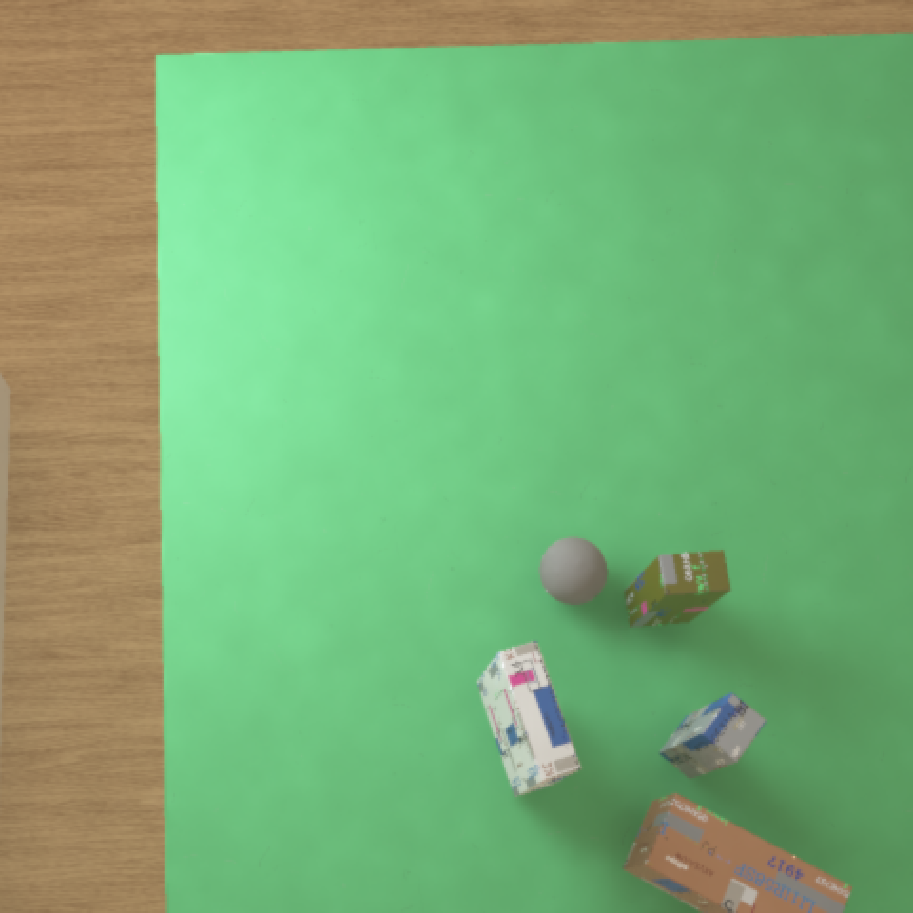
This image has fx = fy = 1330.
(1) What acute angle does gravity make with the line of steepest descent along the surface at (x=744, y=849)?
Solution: 90 deg.
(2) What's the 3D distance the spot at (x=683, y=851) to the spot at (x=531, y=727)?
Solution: 120 millimeters.
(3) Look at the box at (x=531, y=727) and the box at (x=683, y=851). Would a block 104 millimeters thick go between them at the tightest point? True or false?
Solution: False.
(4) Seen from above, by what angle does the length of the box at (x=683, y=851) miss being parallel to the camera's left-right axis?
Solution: 27 deg.
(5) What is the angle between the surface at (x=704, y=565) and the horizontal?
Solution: 0 deg.
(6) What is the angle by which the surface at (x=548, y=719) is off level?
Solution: 0 deg.
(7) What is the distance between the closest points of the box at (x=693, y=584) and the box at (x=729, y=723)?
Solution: 59 millimeters.
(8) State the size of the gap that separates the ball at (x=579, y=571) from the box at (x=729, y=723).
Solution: 92 millimeters.
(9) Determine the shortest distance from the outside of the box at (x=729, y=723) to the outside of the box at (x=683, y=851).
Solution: 23 millimeters.
